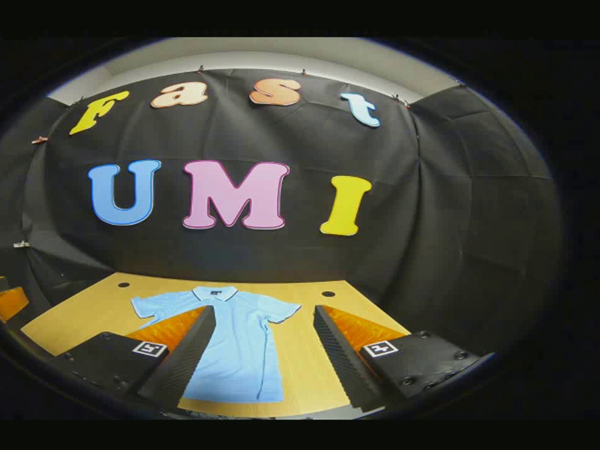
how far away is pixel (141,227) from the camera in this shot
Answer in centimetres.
55.4
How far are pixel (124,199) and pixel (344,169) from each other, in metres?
0.906
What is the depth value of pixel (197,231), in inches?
24.9
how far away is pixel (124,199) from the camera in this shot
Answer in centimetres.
49.5
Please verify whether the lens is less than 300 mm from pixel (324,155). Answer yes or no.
No
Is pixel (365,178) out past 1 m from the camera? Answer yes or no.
No
